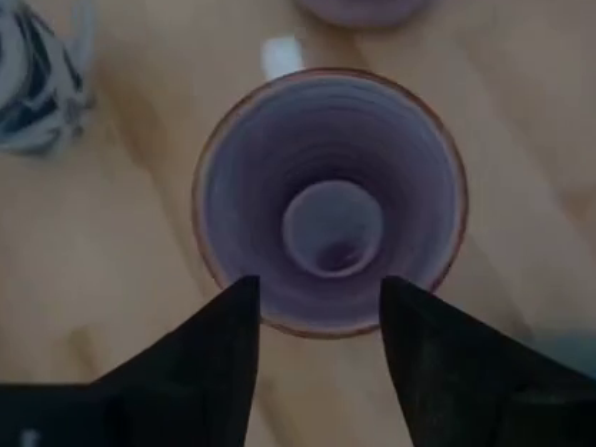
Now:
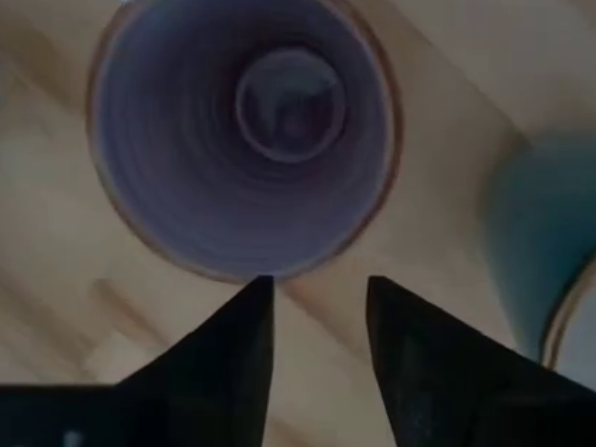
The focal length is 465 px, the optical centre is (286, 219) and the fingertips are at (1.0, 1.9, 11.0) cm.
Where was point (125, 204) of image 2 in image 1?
[206, 238]
